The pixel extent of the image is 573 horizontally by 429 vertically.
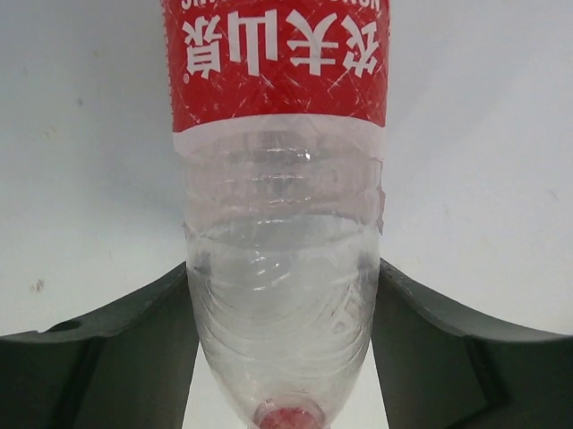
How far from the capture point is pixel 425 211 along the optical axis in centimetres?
17.1

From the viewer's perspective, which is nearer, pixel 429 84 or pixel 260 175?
pixel 260 175

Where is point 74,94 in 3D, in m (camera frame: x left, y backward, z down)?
(0.082, -0.132, -0.047)

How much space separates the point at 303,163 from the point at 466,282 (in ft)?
0.469

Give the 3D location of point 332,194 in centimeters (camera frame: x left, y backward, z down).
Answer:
(-1.3, -10.2, -0.7)

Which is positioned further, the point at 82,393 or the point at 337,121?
the point at 337,121

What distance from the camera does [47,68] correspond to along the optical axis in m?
0.128

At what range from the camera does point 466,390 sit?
0.062m

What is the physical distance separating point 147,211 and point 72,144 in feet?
0.128

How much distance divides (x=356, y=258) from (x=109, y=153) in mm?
107

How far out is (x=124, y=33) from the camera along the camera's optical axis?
12.7 centimetres

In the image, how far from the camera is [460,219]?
6.93 inches

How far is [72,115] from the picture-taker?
0.135m

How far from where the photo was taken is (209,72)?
0.090 meters

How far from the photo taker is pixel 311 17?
0.085 m

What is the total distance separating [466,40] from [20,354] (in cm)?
17.3

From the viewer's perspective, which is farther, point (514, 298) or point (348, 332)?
point (514, 298)
